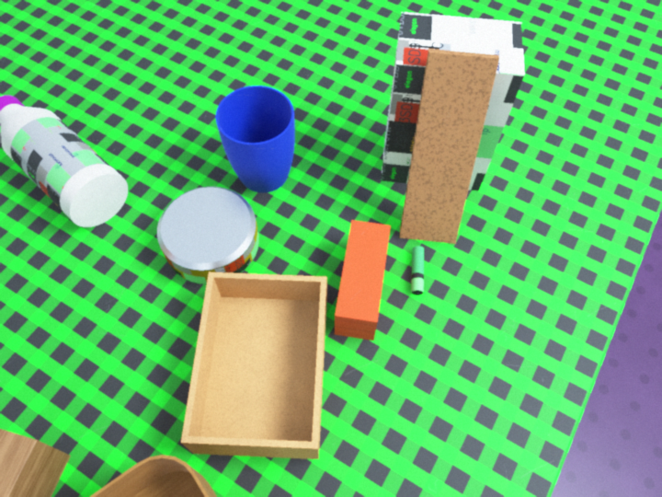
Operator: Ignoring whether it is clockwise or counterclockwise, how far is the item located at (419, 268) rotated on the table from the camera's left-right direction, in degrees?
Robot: 85°.
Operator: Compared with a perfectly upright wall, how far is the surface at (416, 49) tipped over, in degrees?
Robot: 90°.
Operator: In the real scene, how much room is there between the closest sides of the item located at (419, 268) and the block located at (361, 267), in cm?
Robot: 2.3 cm.
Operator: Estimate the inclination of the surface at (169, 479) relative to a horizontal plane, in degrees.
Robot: 1°.
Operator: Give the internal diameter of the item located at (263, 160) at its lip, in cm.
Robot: 6.3 cm.
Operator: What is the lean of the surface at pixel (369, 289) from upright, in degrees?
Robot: 90°.
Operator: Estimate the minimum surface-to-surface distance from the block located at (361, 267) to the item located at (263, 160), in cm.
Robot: 8.3 cm.
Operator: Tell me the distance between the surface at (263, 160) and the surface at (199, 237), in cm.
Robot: 8.6 cm.
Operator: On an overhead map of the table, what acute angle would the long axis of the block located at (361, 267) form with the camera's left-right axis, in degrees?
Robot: 81°.
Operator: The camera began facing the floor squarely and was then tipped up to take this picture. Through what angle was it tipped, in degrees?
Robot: 29°.
